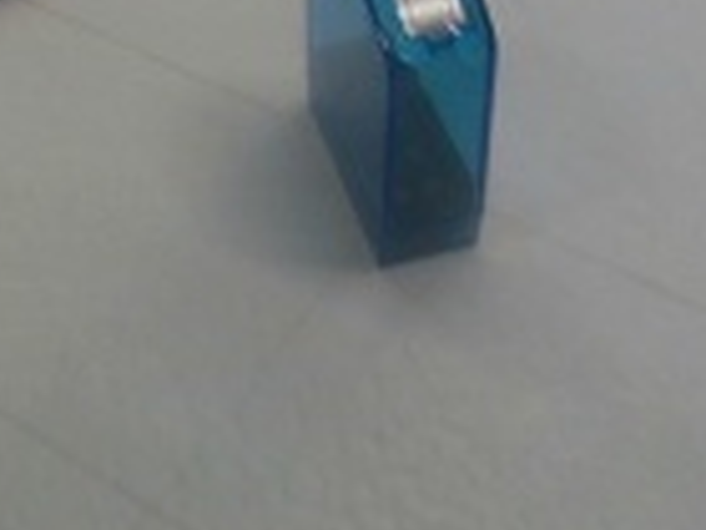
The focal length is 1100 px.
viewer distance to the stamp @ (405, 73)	18.7 cm
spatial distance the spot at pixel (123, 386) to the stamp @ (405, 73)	7.8 cm
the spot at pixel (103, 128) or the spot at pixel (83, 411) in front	the spot at pixel (83, 411)
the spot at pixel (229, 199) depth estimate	23.4 cm
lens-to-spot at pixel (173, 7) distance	26.9 cm
